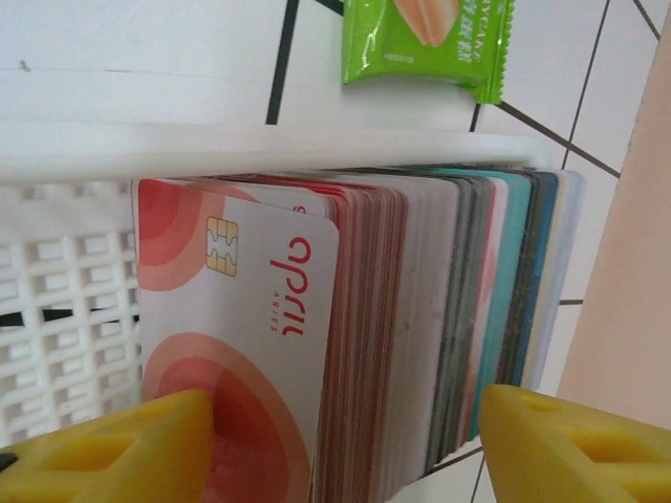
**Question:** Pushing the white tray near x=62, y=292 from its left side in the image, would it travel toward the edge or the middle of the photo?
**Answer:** the middle

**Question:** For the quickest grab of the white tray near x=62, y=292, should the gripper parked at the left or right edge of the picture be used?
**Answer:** left

